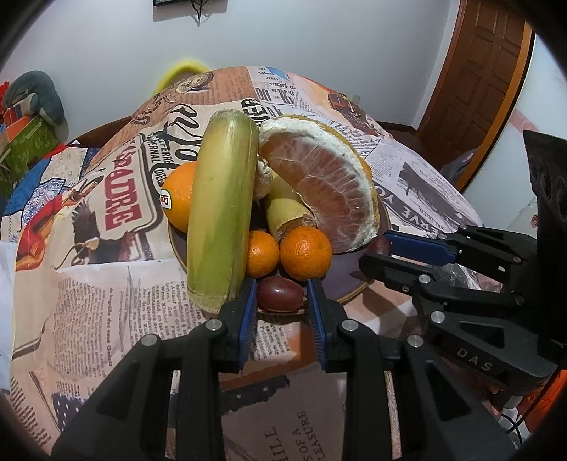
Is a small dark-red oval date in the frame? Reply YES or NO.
YES
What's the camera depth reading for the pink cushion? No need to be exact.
Not in the image
